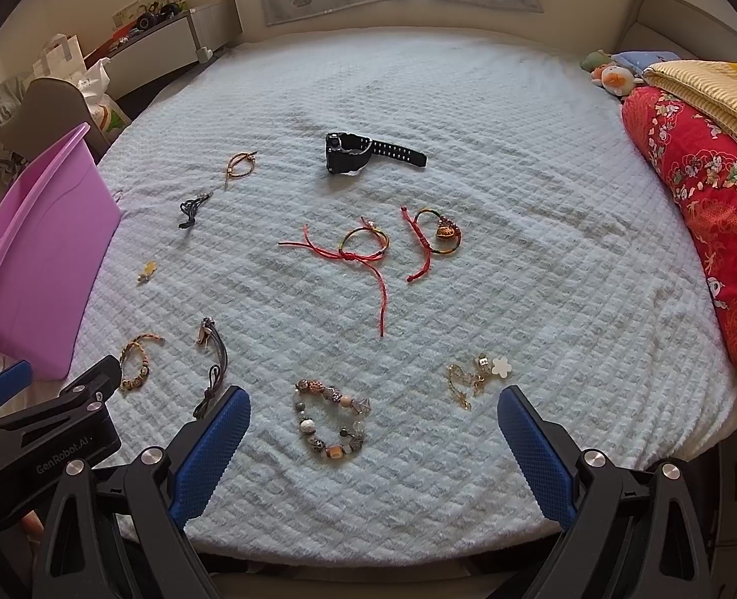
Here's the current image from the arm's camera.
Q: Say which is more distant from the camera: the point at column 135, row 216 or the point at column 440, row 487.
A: point at column 135, row 216
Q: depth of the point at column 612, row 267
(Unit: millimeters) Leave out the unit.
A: 300
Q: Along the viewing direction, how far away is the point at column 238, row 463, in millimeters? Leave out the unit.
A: 222
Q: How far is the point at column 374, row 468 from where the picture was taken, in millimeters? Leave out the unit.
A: 221
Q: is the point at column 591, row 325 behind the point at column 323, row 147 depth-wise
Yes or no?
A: No.
